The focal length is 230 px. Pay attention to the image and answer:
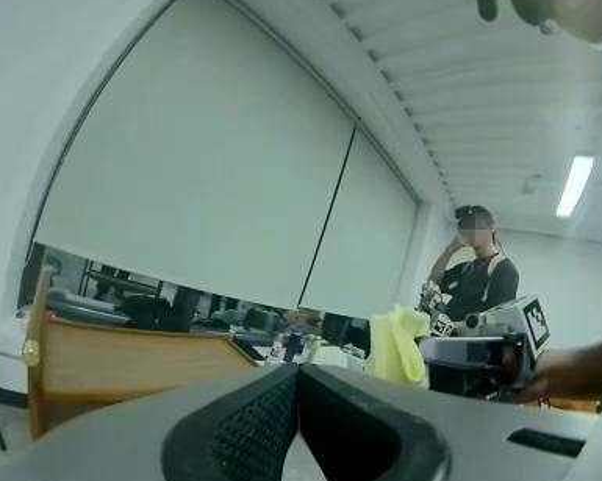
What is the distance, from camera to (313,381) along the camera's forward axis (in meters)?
0.09

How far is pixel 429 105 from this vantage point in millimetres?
1988

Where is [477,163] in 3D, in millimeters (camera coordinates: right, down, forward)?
(2115, -940, 2415)

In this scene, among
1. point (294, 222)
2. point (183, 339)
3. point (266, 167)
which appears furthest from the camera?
point (294, 222)

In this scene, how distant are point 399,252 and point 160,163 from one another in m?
2.79

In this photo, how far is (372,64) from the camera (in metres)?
1.76

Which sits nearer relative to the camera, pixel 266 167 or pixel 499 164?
pixel 266 167

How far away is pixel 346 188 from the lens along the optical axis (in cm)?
206.4

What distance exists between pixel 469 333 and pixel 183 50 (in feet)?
5.48

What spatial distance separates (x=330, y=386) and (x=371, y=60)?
238.9cm

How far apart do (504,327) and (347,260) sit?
198.8cm

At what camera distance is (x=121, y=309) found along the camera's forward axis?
122.8 centimetres

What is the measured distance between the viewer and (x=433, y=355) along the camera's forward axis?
205mm

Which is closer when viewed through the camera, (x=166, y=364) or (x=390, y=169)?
(x=166, y=364)

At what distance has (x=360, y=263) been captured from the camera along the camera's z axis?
2337mm

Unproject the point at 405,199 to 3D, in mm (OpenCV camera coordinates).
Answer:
(1360, -544, 2927)

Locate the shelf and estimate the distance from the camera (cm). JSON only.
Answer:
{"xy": [124, 364], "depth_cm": 45.5}

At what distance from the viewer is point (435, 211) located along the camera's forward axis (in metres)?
3.18
